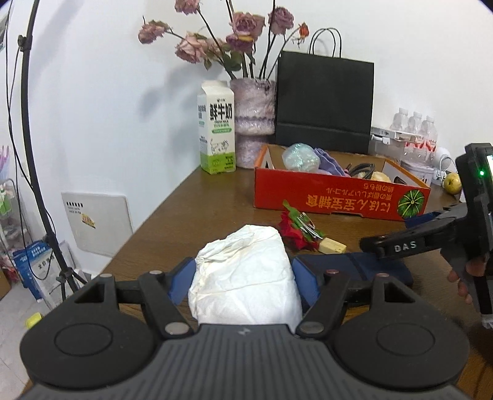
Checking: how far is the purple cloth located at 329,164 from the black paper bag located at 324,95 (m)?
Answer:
0.233 meters
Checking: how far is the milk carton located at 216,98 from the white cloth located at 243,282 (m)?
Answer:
0.472 meters
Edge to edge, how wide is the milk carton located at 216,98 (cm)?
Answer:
8.8 centimeters
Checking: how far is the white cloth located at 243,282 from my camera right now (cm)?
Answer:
12.5 centimeters
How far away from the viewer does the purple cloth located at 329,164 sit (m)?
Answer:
0.398 meters
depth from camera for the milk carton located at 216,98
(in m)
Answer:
0.490 meters
